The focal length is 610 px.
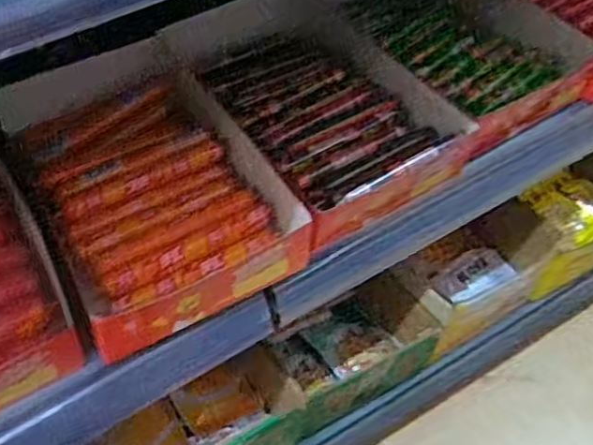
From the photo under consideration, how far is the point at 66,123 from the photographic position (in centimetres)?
55.5

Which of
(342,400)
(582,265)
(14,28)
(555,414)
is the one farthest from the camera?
(555,414)

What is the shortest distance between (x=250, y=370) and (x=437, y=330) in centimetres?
24.3

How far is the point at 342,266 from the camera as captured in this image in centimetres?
61.9

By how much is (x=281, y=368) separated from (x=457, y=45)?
1.485ft

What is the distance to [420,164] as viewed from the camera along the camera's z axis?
1.983 feet

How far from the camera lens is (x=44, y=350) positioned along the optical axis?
464 mm

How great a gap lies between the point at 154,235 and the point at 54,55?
8.49 inches

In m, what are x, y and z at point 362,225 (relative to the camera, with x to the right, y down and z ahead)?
(0.054, 0.002, 0.604)

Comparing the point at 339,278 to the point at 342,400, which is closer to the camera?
the point at 339,278

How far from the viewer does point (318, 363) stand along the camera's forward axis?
0.87 m

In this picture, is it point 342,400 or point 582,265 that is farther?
point 582,265

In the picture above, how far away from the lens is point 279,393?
0.84 m

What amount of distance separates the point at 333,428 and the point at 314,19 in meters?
0.54

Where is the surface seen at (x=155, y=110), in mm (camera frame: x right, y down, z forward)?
(-144, -113, 596)

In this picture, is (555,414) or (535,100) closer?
(535,100)

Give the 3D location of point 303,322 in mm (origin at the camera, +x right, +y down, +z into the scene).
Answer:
(0, 142, 904)

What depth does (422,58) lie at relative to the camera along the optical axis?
2.342 feet

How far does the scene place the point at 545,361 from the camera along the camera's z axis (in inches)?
51.10

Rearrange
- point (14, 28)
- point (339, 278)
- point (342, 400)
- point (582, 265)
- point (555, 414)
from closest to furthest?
point (14, 28)
point (339, 278)
point (342, 400)
point (582, 265)
point (555, 414)

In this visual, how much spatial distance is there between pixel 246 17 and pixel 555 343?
890 mm

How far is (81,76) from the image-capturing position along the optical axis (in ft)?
1.88

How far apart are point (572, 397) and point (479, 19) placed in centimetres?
87.1
